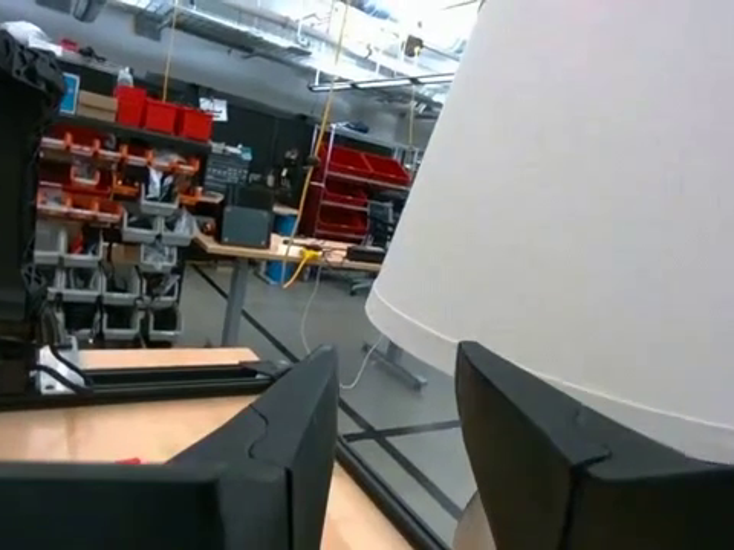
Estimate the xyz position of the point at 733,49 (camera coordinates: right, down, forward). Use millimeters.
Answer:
(135, -83, 188)

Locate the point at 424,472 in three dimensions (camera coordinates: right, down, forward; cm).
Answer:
(25.2, 88.3, 221.0)

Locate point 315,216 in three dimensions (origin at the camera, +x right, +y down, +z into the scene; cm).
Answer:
(-52.3, -58.8, 496.3)

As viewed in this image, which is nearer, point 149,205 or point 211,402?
point 211,402

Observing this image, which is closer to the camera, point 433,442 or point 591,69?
point 591,69

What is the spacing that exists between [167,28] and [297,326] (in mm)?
3459

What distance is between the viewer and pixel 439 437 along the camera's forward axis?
8.427 ft

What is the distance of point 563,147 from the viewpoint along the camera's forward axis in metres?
0.212

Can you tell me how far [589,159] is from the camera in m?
0.206

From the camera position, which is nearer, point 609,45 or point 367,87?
point 609,45

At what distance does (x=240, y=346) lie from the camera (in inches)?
125.90

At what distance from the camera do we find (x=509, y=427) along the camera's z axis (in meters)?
0.078

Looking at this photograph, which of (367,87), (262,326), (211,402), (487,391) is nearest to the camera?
(487,391)

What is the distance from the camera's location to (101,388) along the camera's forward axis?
645 millimetres

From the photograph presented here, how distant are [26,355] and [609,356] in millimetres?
646

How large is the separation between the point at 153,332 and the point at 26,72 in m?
2.006

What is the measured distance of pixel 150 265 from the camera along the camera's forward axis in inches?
85.62

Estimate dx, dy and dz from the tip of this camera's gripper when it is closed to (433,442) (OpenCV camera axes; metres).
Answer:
(0.327, 0.831, 2.410)

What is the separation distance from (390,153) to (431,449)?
13.275 feet

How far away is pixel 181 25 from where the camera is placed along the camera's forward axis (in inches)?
195.22

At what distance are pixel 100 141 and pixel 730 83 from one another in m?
2.253

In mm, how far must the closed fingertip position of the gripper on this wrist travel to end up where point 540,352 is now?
118

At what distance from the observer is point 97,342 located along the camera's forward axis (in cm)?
217.5

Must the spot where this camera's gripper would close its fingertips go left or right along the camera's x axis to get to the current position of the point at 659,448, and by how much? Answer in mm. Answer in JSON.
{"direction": "right", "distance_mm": 31}

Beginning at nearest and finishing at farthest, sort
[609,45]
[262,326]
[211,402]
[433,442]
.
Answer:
[609,45] < [211,402] < [433,442] < [262,326]

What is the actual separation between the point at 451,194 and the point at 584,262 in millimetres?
73

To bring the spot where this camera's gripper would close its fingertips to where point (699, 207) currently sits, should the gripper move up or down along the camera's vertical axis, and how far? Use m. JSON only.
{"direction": "up", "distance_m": 0.045}
